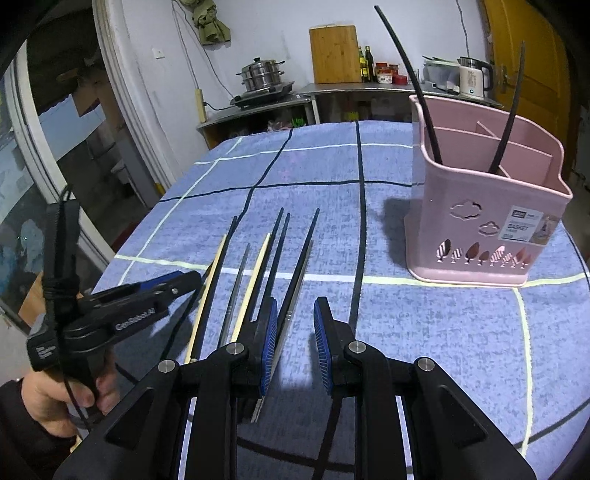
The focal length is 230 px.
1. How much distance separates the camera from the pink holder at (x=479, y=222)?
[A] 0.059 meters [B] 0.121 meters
B
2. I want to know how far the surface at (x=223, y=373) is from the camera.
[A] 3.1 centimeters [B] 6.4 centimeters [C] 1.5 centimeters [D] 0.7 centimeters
B
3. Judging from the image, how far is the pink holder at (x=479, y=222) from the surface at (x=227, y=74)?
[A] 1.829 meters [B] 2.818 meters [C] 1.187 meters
A
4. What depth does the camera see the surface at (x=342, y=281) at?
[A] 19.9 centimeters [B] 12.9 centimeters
A
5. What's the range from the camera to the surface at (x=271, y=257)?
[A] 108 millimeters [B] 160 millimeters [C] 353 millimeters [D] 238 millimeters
D
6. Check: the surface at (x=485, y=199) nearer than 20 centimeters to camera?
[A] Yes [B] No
A
